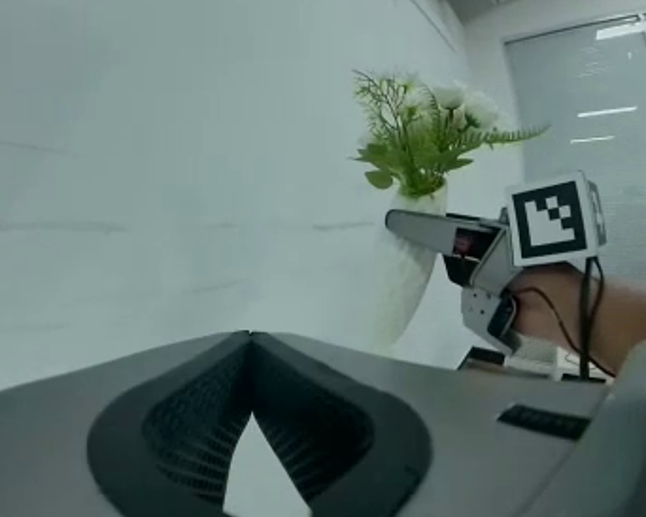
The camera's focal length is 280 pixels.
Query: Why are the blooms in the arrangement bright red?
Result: They aren't red; the blooms are white.
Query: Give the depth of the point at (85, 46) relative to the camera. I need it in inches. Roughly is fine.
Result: The distance between the lens and the point at (85, 46) is 11 inches.
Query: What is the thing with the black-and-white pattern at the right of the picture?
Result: A cube with a fiducial marker
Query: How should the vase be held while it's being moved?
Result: Gently but firmly, keeping it upright
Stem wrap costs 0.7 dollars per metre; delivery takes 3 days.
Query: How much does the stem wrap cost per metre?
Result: 0.7 dollars
